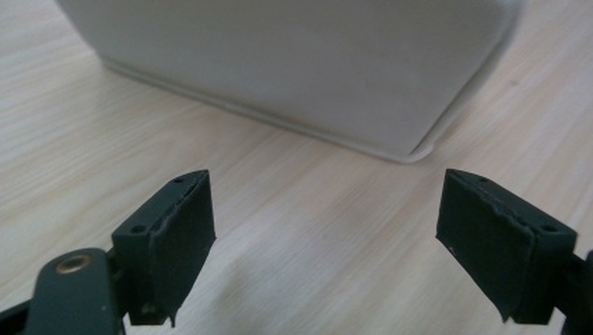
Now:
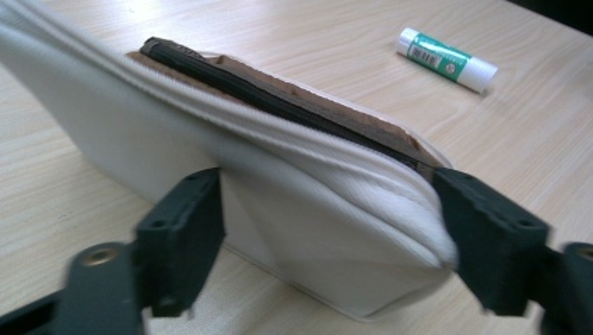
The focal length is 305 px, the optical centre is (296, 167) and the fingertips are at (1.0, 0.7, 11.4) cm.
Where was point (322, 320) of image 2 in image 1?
[360, 167]
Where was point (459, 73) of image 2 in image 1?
out of view
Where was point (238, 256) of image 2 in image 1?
[271, 124]
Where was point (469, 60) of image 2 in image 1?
out of view
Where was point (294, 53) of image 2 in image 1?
out of view
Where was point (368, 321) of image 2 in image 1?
[412, 161]
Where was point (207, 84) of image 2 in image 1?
out of view
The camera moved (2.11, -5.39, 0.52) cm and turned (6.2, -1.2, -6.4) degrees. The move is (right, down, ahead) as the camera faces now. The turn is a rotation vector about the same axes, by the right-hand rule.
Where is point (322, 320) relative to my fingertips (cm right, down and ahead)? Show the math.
In image 1: (360, 167)
Lens distortion: small
With the camera's turn undone = (360, 167) rotated by (-6.2, 1.2, 6.4) degrees = (365, 208)
Shift in y = 208 − 320 = -112 px
Pixels from centre = 208 − 167 = 41 px
Depth = (focal length × move down − pixels from centre × move ahead) ÷ shift = (305 × (-5.39) − 41 × 0.52) ÷ (-112) = (-1643.95 − 21.32) ÷ (-112) = -1665.27 ÷ (-112) = 14.9 cm
Right of the camera = (x − centre x) × depth ÷ focal length = (322 − 296) × 14.9 ÷ 305 = 1.3 cm
Down from the camera = (y − centre y) × depth ÷ focal length = (320 − 167) × 14.9 ÷ 305 = 7.5 cm
Offset = (right, down, depth) − fingertips = (1.3, 7.5, 14.9) − (1.0, 0.7, 11.4) = (0.3, 6.8, 3.5) cm
Would the fingertips close on that exact spot? no
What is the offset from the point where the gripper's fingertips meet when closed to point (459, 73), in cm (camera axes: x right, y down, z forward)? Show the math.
In image 1: out of view, so can't triangulate
Depth by eye ≈ 28.9 cm
Right of the camera ≈ 15.6 cm
Down from the camera ≈ -9.1 cm
Offset = (right, down, depth) − fingertips = (15.6, -9.1, 28.9) − (1.0, 0.7, 11.4) = (14.6, -9.8, 17.5) cm
Would the fingertips close on that exact spot? no
